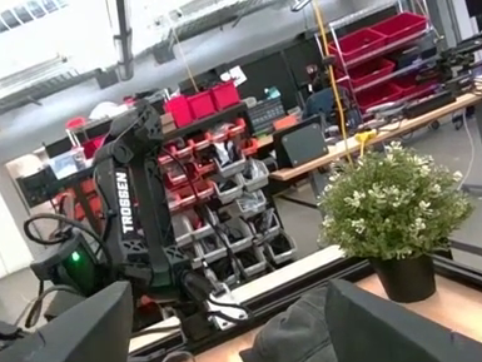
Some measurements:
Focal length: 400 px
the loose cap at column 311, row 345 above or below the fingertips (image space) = below
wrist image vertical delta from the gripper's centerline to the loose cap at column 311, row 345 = down by 249 millimetres
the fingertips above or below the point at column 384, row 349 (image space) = above
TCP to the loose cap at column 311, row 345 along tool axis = 312 millimetres
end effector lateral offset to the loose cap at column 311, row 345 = right by 140 millimetres
